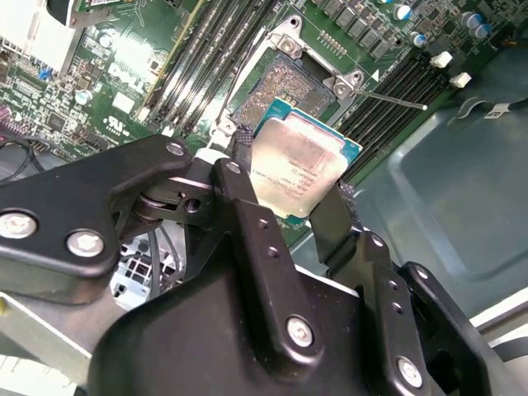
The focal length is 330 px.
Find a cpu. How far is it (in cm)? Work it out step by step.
Location: (301, 164)
Edges: (252, 141), (330, 187)
Size in pixels = √((330 − 252)² + (187 − 141)²) = 91 px
Physical size ≈ 4.1 cm
Depth = focal length × physical size ÷ size in pixels = 330 × 4.1 ÷ 91 = 14.9 cm
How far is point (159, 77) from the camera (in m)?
0.222
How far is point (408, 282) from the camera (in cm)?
11.1
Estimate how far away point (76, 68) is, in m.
0.225
